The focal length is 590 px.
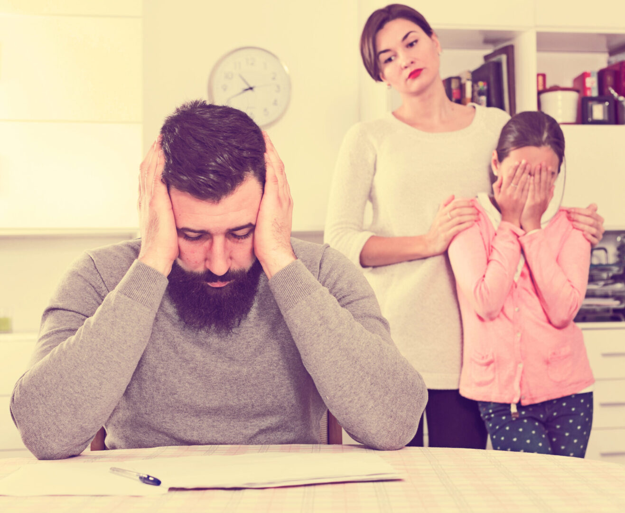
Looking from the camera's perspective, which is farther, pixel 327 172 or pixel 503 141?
pixel 327 172

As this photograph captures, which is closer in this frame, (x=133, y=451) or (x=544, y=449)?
(x=133, y=451)

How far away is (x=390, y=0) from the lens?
87.3 inches

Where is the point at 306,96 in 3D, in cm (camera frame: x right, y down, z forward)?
(-3, -77, 285)

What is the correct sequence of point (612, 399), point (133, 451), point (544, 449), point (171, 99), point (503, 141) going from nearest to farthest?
1. point (133, 451)
2. point (544, 449)
3. point (503, 141)
4. point (612, 399)
5. point (171, 99)

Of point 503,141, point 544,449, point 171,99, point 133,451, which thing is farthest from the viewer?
point 171,99

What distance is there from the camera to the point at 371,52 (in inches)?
68.7

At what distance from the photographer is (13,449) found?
2.31 m

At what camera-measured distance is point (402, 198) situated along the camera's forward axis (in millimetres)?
1645

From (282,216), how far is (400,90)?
2.67ft

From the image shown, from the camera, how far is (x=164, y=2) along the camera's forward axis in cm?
274

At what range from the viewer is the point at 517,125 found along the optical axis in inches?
61.4

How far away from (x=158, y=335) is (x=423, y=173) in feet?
2.90

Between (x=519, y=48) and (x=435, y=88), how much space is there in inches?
36.1

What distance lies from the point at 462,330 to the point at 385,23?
0.92 metres

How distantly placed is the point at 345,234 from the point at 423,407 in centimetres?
74

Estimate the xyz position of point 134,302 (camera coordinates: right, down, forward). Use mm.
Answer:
(-290, 75, 957)

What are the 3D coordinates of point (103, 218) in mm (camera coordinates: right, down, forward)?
(-881, -161, 2473)

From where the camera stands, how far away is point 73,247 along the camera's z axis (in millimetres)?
2768

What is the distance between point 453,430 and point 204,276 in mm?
804

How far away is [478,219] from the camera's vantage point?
152 centimetres

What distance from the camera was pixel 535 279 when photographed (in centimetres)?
145

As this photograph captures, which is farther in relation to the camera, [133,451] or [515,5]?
[515,5]
